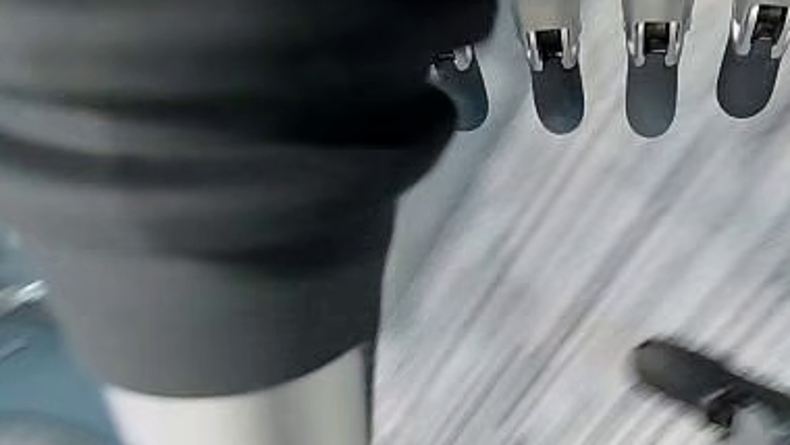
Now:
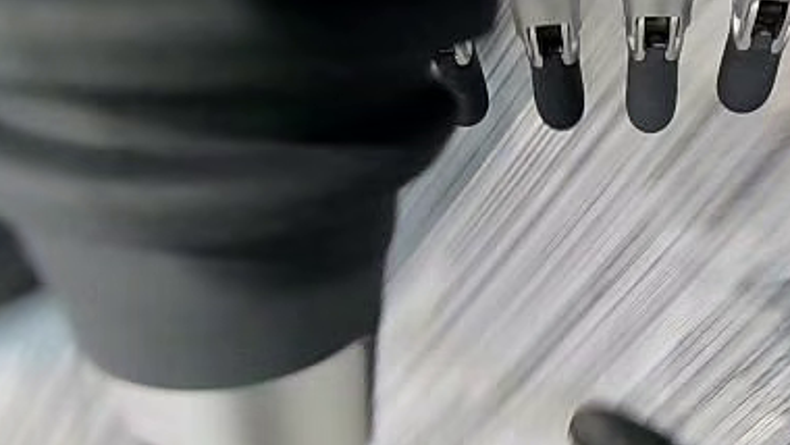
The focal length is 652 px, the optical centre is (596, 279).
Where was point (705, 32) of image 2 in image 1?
out of view
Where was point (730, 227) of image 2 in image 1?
[784, 139]
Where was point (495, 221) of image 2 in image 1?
[537, 162]
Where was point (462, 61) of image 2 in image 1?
on the gripper
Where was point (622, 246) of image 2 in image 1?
[667, 174]
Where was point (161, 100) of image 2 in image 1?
on the gripper
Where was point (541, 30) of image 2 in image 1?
on the gripper
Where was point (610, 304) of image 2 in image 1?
[659, 234]
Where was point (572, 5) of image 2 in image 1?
on the gripper
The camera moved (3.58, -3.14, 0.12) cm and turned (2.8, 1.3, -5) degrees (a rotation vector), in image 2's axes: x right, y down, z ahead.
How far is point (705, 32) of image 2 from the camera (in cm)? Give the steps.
Match in image 1: out of view, so can't triangulate
Depth by eye ≈ 56.6 cm
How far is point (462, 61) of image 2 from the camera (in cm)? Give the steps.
Match in image 1: it moves with the camera, so can't triangulate
Depth by eye ≈ 14.1 cm
